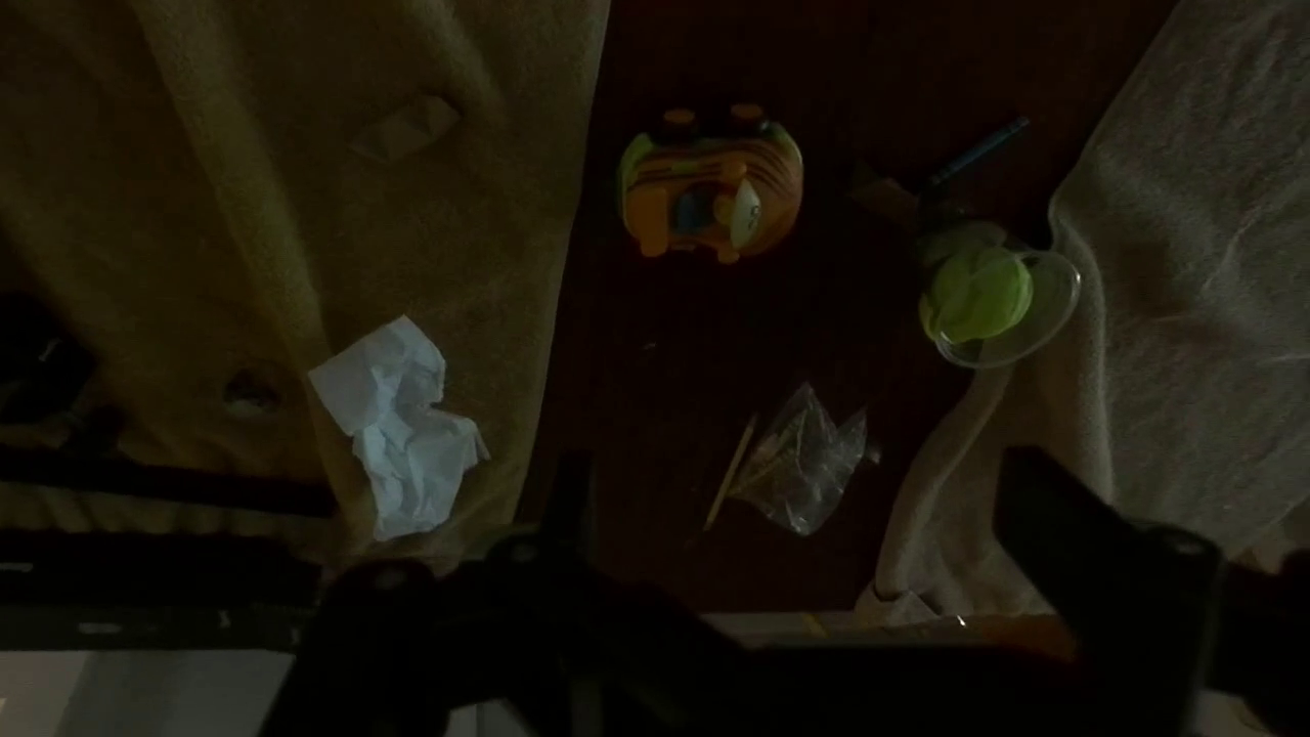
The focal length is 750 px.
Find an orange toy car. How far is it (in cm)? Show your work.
Location: (707, 187)
Opposite edges: (620, 188), (802, 181)
Apparent size = √((802 − 620)² + (188 − 181)²) = 182 px
Physical size ≈ 11.5 cm
Depth = focal length × physical size / apparent size = 750 × 11.5 / 182 = 47.4 cm
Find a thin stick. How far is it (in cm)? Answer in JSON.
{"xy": [748, 431], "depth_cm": 69.8}
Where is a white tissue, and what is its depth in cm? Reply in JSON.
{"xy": [380, 382], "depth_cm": 53.3}
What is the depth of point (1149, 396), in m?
0.744
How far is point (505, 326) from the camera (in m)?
0.566
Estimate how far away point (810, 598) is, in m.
0.913
